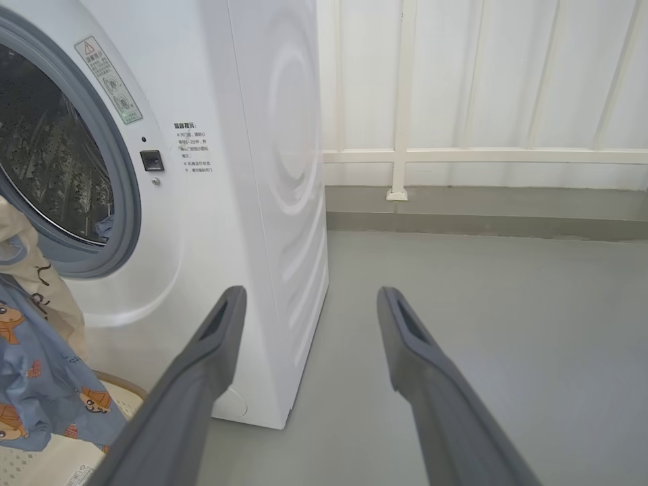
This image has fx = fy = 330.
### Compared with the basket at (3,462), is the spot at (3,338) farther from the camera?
no

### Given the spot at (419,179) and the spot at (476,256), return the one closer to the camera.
the spot at (476,256)

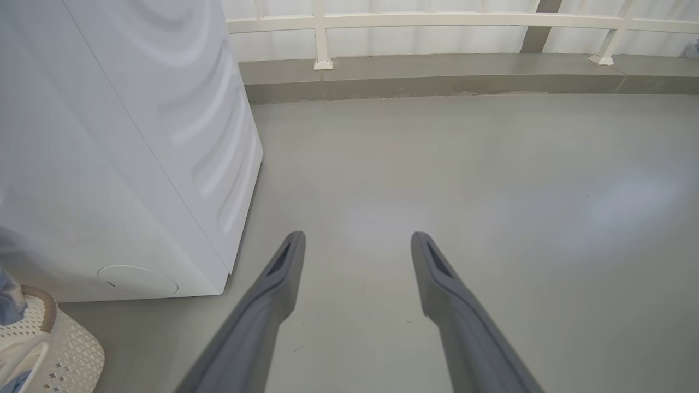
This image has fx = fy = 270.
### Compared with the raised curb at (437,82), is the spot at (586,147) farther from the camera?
no

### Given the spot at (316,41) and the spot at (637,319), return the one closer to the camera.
the spot at (637,319)

